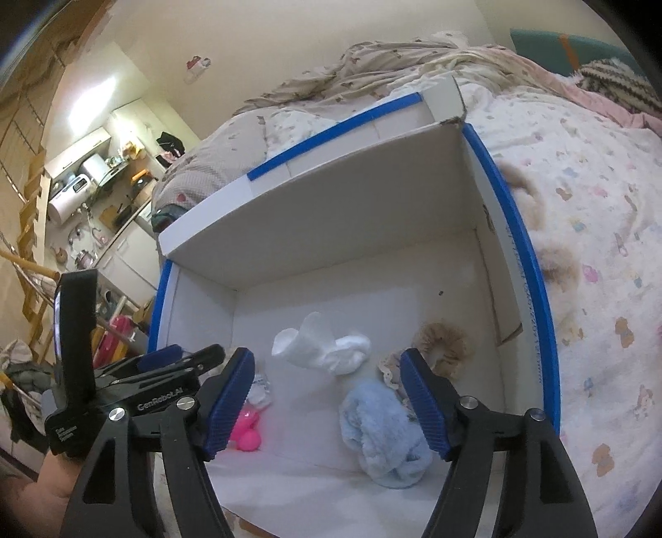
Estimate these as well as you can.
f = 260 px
> Give the pixel coordinates of a light blue plush. Write N/A for anything that's not in the picture.
(381, 431)
> the spot at (212, 182) or the spot at (354, 155) nearer to camera
Answer in a sentence.
Between the spot at (212, 182) and the spot at (354, 155), the one that comes first in depth is the spot at (354, 155).
